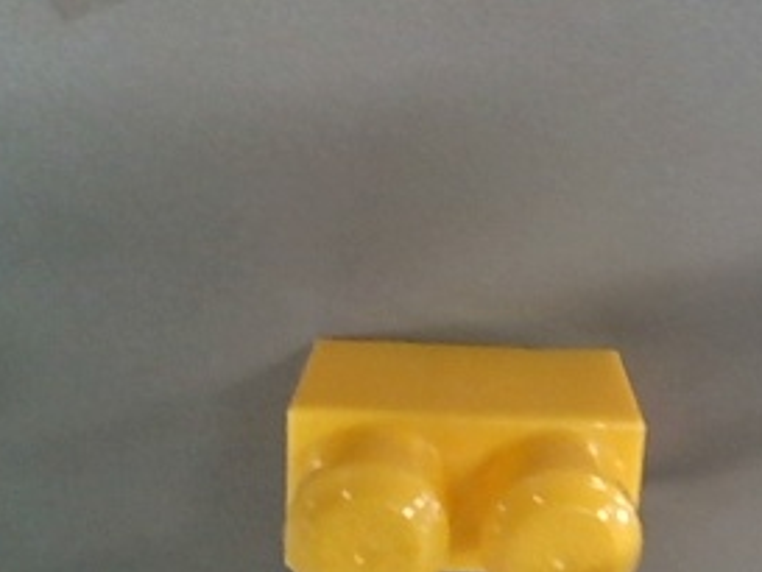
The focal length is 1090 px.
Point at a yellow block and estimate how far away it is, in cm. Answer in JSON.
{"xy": [439, 458], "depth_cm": 18.8}
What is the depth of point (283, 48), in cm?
20.5
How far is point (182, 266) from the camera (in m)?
0.213
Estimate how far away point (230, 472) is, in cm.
22.3
